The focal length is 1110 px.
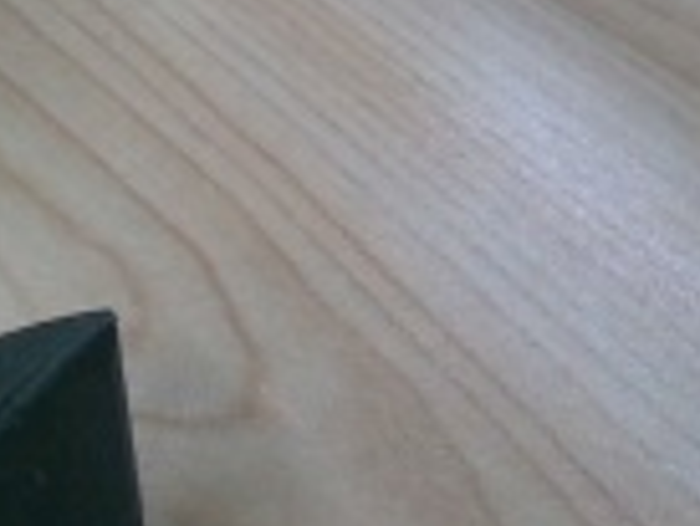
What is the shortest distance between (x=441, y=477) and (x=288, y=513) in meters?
0.014

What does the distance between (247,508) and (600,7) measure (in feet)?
0.212

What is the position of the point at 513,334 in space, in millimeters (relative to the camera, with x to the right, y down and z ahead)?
(16, 7, 104)

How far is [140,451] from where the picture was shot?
10.4cm

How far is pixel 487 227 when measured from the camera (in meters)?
0.110

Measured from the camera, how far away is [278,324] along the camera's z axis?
0.357 feet

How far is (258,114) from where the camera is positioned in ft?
0.395

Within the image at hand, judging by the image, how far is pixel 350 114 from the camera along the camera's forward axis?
0.389 ft

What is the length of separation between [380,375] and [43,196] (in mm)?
41

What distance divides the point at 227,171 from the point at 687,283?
0.048 m

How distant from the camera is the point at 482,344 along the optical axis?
0.341 feet

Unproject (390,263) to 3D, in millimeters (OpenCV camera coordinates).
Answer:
(4, 0, 110)

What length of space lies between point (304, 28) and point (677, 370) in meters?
0.056

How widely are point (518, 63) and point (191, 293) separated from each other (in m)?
0.041

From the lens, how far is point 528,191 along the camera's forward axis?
0.363 feet

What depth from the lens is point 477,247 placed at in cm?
10.9

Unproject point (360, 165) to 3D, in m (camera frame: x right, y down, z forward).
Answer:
(0.002, -0.010, 0.115)

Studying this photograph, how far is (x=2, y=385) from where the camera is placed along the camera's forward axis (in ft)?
0.242
